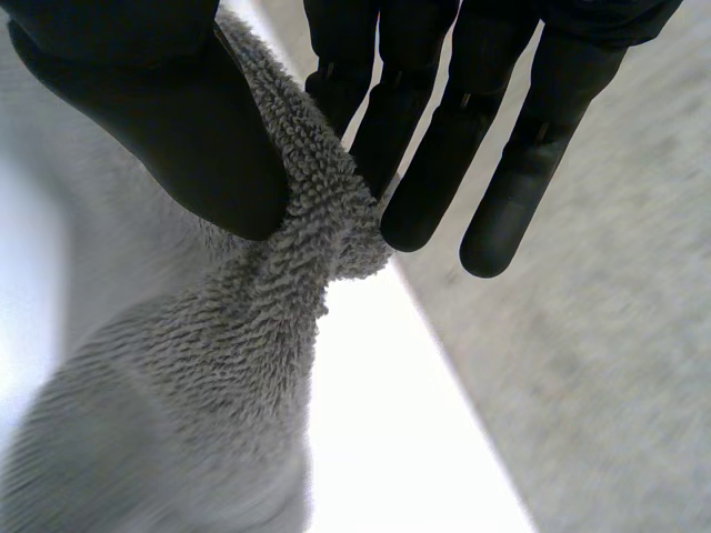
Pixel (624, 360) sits 56.5 cm from the camera.
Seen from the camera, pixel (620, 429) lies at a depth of 57.0 cm.
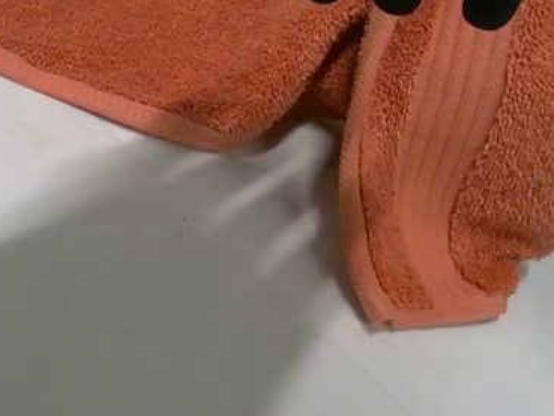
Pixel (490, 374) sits 22.6 cm from the camera.
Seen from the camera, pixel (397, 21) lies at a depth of 23.3 cm.
